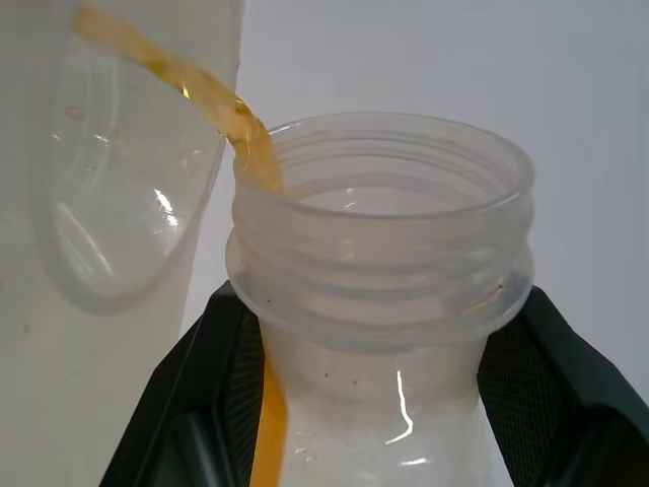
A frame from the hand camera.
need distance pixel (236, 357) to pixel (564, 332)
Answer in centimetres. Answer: 5.5 centimetres
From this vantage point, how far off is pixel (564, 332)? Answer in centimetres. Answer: 6.7 centimetres
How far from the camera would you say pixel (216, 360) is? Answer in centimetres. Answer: 6.3 centimetres
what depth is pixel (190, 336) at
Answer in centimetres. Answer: 7.1 centimetres
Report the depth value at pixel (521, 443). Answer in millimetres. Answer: 68 millimetres
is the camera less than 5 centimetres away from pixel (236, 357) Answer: No
